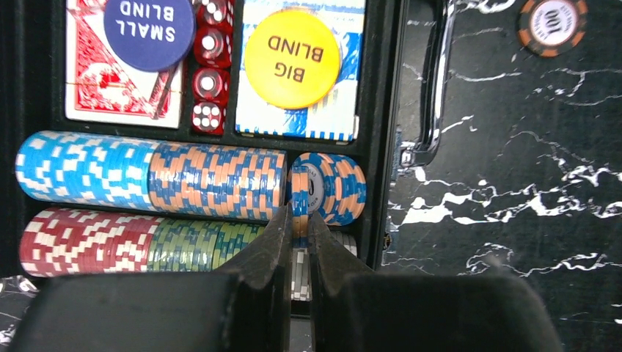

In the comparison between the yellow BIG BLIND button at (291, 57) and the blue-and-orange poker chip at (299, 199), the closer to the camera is the blue-and-orange poker chip.
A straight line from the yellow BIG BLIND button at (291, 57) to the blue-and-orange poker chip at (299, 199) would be 7.5 centimetres long.
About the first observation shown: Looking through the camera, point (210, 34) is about 17.0 centimetres away.
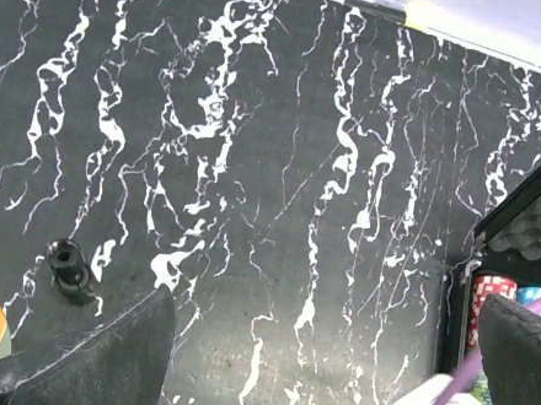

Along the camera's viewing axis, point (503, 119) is 58.5 centimetres out.
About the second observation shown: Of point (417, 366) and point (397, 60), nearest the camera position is point (417, 366).
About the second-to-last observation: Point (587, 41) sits 19.4 centimetres from the camera.
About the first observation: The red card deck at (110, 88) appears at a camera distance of 17.6 centimetres.
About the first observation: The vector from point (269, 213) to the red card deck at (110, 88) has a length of 11.4 centimetres.
